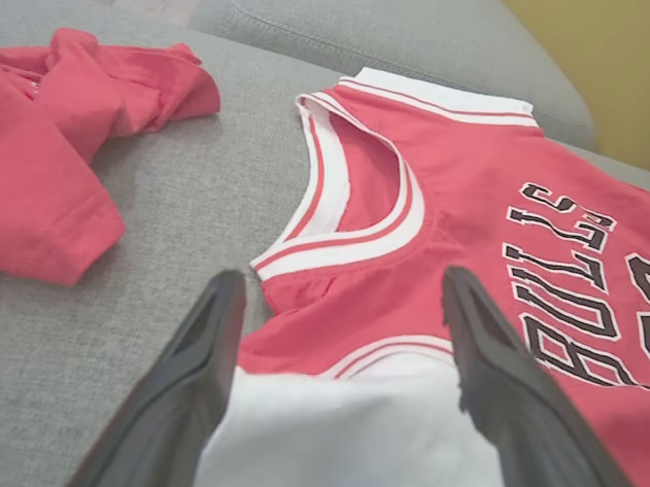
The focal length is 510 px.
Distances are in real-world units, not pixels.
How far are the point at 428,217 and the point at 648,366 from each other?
0.437 feet

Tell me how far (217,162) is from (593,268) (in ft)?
0.709

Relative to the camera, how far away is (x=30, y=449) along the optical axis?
147 mm

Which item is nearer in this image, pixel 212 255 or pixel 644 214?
pixel 212 255

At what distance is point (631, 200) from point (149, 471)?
1.122 feet

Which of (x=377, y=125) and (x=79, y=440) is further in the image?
(x=377, y=125)

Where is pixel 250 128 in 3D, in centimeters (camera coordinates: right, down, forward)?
(-4.3, -6.7, 29.2)

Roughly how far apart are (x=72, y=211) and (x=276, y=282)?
0.258ft

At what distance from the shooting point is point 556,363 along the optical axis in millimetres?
227

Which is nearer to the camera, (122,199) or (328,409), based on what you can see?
(328,409)

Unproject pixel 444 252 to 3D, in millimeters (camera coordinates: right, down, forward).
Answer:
(58, 4, 241)

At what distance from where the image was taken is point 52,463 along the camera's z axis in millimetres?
146

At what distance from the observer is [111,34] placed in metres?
0.343

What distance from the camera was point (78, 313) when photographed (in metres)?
0.178

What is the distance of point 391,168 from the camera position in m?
0.293

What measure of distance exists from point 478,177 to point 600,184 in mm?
100

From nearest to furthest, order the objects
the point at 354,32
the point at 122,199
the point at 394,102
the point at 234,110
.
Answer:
the point at 122,199, the point at 234,110, the point at 394,102, the point at 354,32

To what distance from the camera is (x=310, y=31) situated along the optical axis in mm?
567

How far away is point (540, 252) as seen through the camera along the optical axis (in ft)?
0.918

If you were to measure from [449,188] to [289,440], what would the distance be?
18.3 centimetres

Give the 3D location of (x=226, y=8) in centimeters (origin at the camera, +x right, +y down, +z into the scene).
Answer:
(-11.3, -26.8, 57.2)

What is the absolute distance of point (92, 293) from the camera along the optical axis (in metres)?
0.185

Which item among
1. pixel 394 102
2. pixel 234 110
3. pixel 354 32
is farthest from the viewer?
pixel 354 32
